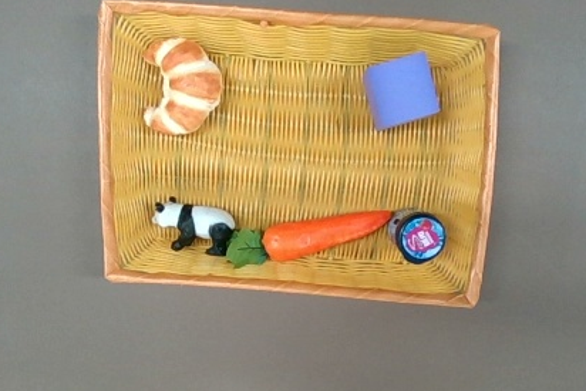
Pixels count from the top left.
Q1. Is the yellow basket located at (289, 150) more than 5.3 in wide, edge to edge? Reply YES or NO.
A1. YES

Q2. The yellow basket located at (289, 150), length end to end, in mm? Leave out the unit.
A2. 399

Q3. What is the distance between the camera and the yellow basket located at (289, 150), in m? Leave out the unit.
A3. 0.614

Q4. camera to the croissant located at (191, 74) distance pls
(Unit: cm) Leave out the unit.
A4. 55.7

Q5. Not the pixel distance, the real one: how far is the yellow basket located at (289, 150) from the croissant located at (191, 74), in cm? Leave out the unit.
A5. 13.2

